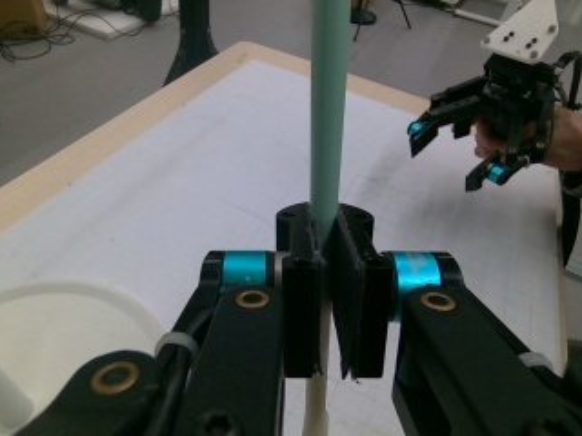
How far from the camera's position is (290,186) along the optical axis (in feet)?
1.50

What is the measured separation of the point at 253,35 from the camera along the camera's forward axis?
2.25 m

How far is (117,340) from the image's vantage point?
0.965 feet

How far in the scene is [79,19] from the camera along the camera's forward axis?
2.02 meters

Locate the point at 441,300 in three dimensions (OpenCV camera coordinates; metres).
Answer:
(0.027, 0.015, 0.073)

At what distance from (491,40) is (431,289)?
381 mm

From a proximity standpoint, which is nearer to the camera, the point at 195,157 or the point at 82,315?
the point at 82,315

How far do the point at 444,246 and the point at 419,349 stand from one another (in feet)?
1.27

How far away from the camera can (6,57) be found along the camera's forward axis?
1.74m

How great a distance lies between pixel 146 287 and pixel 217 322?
302 millimetres

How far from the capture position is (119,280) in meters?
0.34

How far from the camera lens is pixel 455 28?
2.77 metres

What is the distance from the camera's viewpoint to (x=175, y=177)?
1.450 feet

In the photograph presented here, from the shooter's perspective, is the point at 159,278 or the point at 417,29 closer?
the point at 159,278

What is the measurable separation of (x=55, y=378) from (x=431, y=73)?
7.635 feet

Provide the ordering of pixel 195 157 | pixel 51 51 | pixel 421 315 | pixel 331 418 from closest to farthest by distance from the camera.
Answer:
pixel 421 315, pixel 331 418, pixel 195 157, pixel 51 51

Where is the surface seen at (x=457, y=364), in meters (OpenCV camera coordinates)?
(0.024, 0.021, 0.056)

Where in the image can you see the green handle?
(330, 109)
